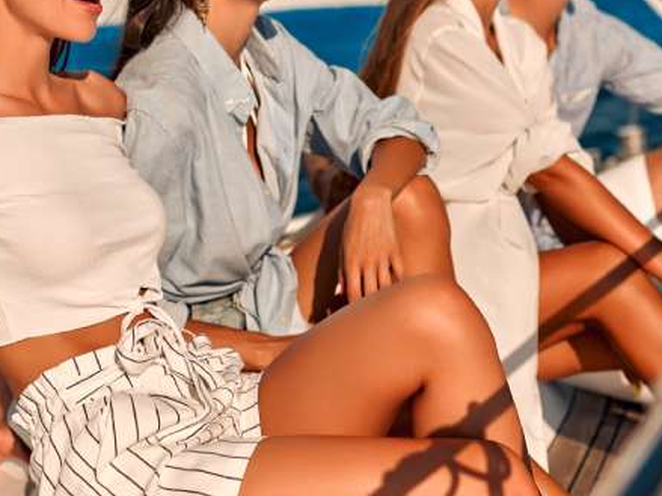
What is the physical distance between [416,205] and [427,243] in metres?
0.07

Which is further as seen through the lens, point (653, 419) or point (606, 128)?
point (606, 128)

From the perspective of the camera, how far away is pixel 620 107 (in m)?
17.3

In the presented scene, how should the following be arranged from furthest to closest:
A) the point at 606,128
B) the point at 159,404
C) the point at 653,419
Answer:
the point at 606,128, the point at 159,404, the point at 653,419

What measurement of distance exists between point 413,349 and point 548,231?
142 centimetres

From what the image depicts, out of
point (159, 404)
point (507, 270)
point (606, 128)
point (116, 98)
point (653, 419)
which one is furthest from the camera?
point (606, 128)

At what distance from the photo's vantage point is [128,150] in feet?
7.86

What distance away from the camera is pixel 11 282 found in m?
2.08

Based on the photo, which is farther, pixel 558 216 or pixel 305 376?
pixel 558 216

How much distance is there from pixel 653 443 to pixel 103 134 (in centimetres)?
137

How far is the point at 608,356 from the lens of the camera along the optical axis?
3.01m

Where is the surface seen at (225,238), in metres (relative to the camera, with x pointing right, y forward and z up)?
(-0.16, 2.52, 0.01)

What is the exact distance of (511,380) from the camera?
9.27 feet

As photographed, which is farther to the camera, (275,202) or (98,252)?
(275,202)

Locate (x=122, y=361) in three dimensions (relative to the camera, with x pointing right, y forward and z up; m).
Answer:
(-0.26, 2.08, -0.14)

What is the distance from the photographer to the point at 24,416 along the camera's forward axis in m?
2.08

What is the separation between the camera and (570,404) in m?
3.25

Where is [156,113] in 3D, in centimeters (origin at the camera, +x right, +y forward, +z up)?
(-26, 242, 20)

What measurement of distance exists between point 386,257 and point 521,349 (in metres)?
0.46

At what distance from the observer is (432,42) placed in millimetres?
3170

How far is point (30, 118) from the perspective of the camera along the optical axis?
2.13m

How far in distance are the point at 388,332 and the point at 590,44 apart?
1.84 metres

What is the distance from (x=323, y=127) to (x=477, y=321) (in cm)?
85
